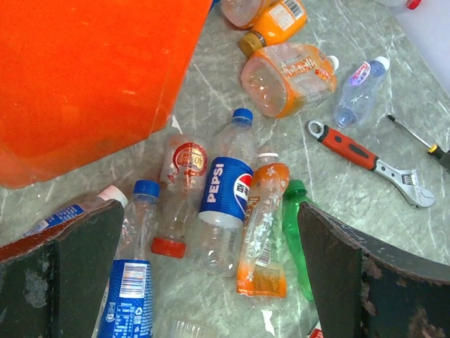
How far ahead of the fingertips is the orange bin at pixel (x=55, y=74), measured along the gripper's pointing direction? about 11.0cm
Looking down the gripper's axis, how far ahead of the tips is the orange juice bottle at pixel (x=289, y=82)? about 32.2cm
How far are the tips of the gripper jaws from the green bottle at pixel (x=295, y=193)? about 30.1cm
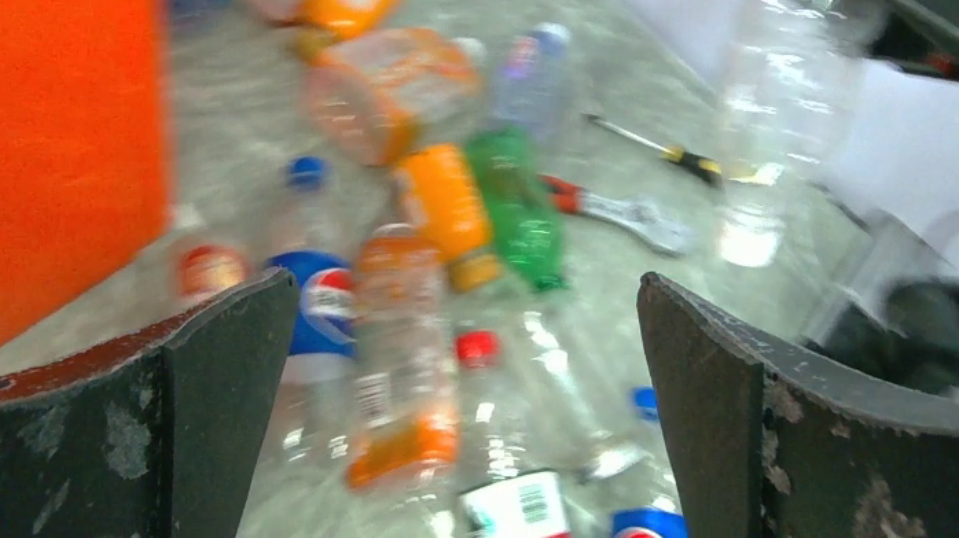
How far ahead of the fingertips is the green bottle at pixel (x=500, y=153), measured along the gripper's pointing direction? about 27.6cm
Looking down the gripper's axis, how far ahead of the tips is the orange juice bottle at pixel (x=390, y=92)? about 32.2cm
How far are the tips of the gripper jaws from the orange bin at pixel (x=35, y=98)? about 23.2cm
